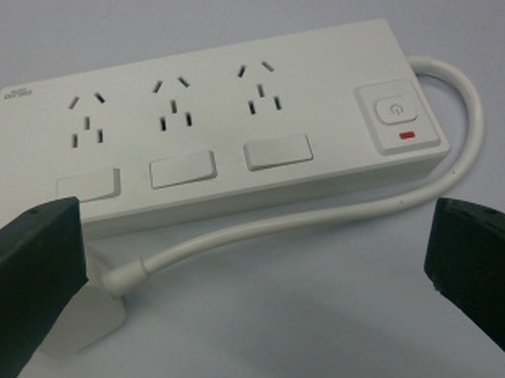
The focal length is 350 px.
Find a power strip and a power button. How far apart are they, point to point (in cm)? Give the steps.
Power strip: pixel (246, 125), depth ≈ 16.8 cm
Power button: pixel (397, 111), depth ≈ 16.2 cm
Offset in the image plane ≈ 6.9 cm
Depth offset = 16.8 - 16.2 = 0.6 cm
Distance = √(offset in the image plane² + depth offset²) = √(6.9² + 0.6²) = 6.9 cm
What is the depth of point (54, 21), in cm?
24.3
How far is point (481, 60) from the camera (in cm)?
20.2
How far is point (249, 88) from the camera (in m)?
0.18
